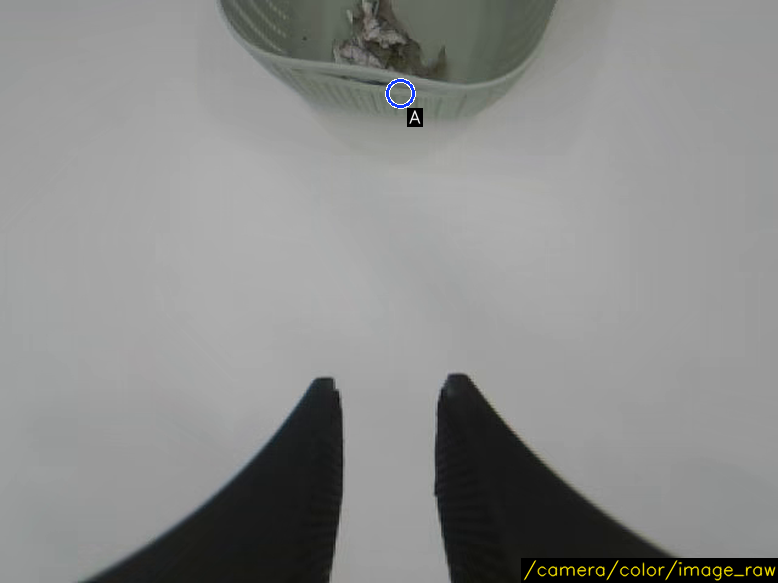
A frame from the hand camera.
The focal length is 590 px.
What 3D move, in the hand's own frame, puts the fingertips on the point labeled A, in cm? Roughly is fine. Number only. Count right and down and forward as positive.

(1, -3, 18)

